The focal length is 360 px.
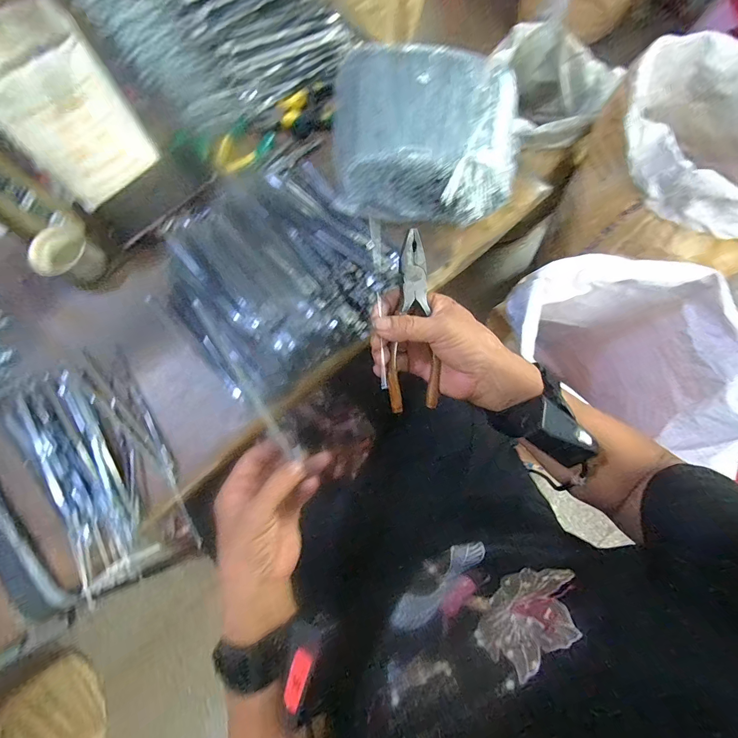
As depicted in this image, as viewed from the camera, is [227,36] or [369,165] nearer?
[369,165]

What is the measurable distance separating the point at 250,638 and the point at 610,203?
81.2 cm

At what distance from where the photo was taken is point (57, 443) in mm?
396

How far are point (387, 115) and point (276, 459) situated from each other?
1.349 ft

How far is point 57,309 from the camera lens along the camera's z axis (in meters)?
0.45

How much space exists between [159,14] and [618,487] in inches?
28.63

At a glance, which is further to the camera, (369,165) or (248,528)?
(369,165)

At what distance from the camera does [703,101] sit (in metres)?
0.68

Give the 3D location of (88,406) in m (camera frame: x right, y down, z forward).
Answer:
(-0.325, 0.044, 0.412)

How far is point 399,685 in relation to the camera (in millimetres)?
234

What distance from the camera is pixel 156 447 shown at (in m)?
0.41

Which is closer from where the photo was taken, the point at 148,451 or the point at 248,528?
the point at 248,528

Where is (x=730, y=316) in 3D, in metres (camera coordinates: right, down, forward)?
(0.523, -0.076, 0.515)

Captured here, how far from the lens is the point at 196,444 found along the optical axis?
41.0 cm

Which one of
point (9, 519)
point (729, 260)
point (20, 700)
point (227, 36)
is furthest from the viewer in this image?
point (20, 700)

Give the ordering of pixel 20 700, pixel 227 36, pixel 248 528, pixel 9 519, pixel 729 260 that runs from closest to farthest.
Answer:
pixel 248 528, pixel 9 519, pixel 227 36, pixel 729 260, pixel 20 700

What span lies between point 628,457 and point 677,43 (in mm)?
770

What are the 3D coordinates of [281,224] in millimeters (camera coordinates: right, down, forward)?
(-102, -169, 414)

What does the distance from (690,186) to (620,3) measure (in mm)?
1087

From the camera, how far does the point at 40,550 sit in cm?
38.6

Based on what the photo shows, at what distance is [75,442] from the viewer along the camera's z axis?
1.304 feet

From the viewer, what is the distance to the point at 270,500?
293 millimetres

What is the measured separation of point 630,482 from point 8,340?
69.0 centimetres
